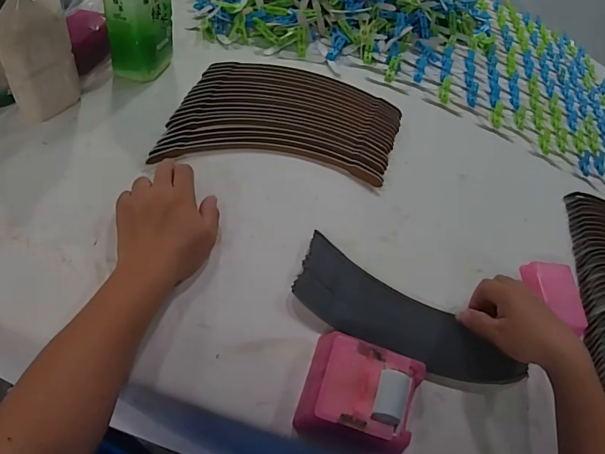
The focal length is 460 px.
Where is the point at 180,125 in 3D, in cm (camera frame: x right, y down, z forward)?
(-15.3, -13.4, 56.4)

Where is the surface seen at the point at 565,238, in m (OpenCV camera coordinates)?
(0.413, 0.001, 0.622)

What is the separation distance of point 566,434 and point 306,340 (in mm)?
289

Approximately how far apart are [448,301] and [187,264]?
11.58 inches

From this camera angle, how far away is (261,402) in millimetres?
407

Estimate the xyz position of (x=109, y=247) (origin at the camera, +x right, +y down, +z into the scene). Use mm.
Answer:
(-208, 19, 460)

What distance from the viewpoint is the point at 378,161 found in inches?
23.57

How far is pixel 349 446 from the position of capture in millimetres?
397

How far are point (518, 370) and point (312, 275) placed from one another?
274 millimetres

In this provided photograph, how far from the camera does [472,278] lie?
0.536 metres

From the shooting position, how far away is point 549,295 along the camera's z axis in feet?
1.708

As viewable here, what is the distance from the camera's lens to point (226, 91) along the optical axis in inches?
24.23

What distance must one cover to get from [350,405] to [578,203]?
552 millimetres

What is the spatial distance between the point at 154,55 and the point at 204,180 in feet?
0.696

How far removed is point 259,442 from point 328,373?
0.097m

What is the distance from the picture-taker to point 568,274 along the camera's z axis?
0.553m

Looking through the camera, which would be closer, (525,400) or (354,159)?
(525,400)

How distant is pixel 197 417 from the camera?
0.398m

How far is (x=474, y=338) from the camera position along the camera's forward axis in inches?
18.99
